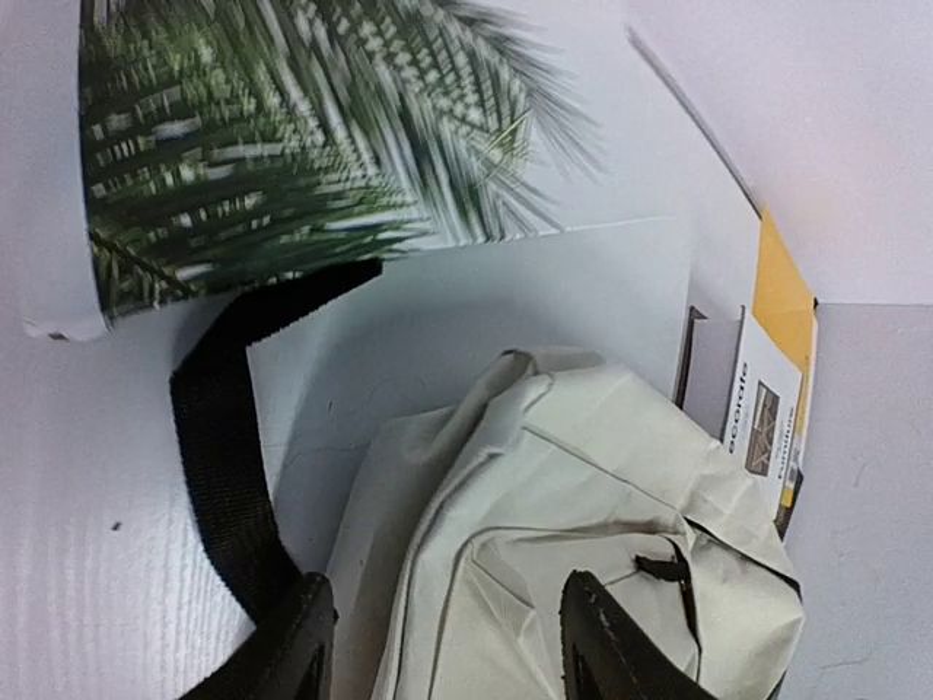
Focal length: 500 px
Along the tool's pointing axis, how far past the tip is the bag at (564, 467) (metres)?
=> 0.083
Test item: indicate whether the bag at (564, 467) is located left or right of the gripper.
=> right
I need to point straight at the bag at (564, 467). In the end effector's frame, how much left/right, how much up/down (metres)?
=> 0.042 right, then 0.036 down
